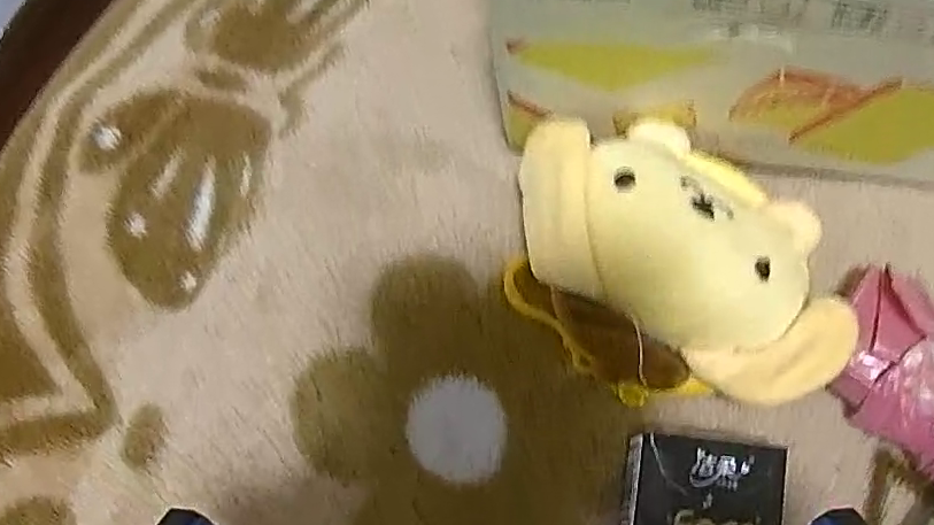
Query: Suppose a toy car drives from the black packet at pixel (x=704, y=500) straight to the photo's right side. Does it have to cross the middle of the photo?
Result: No.
Query: If paint floods the photo upward from the bottom, does the yellow dog plush at pixel (x=640, y=225) stay clear of it longer than the black packet at pixel (x=704, y=500)?
Result: Yes.
Query: The cardboard box at pixel (x=800, y=54) never gets reached by a sideways scan starting at the image centre if the scan goes which way, right or left?
Result: Left.
